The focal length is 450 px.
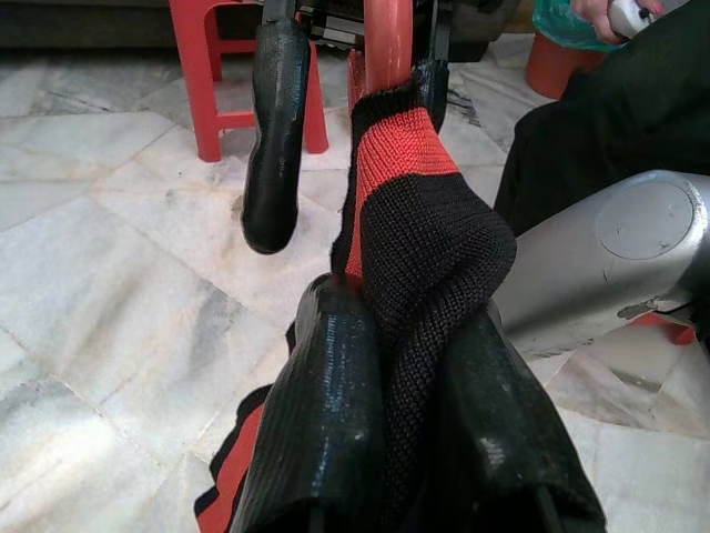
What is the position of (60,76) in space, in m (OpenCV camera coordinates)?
(-0.880, -0.560, 1.312)

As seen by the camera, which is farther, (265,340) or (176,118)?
(176,118)

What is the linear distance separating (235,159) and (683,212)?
1097 millimetres

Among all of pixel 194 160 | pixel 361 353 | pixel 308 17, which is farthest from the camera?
pixel 194 160

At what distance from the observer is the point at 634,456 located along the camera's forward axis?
86.1 cm

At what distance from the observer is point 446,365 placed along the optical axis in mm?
62

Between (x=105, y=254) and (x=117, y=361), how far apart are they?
0.856ft

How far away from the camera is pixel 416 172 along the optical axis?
0.254ft

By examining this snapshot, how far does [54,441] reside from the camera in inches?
30.81

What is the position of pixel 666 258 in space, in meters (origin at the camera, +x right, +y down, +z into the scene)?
(0.167, -0.004, 0.243)

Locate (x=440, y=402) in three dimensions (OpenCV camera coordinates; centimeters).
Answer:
(1.1, 1.9, 6.2)

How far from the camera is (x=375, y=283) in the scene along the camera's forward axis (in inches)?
2.82

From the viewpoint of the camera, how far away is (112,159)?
3.775ft

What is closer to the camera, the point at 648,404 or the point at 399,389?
the point at 399,389

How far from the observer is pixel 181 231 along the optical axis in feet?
3.41

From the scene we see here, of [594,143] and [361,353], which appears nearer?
[361,353]

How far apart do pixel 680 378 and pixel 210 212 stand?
110.8 centimetres

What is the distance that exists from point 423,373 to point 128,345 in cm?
95.0

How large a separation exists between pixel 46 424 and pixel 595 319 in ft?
2.99

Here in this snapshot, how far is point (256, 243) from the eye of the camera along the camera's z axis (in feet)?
0.48

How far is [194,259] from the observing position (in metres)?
1.00

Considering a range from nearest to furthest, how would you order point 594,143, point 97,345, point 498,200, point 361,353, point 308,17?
point 361,353 < point 308,17 < point 594,143 < point 498,200 < point 97,345

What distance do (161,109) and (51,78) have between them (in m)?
0.35
